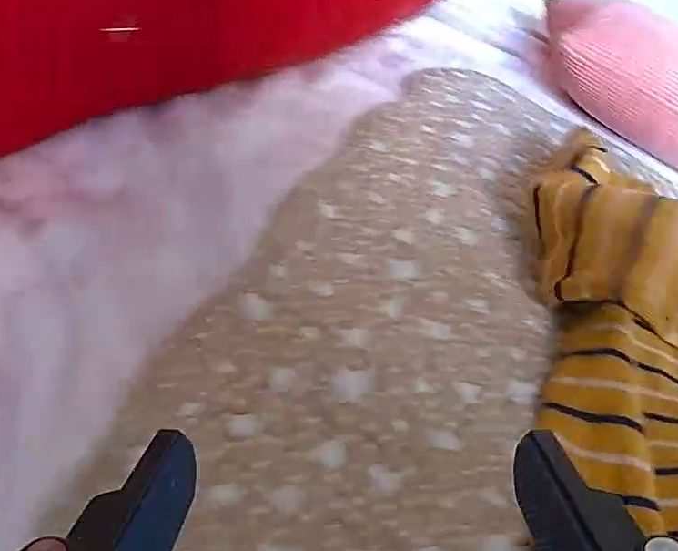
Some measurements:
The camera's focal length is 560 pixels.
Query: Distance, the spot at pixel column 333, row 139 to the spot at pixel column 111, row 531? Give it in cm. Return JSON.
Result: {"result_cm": 34.4}
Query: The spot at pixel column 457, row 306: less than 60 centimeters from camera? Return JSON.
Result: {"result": true}
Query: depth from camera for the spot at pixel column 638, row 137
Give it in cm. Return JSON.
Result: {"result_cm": 58.9}
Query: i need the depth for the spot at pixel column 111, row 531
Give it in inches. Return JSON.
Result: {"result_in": 3.0}
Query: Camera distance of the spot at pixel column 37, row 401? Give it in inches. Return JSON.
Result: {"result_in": 7.7}
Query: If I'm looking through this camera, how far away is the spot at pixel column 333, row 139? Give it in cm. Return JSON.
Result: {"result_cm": 39.1}
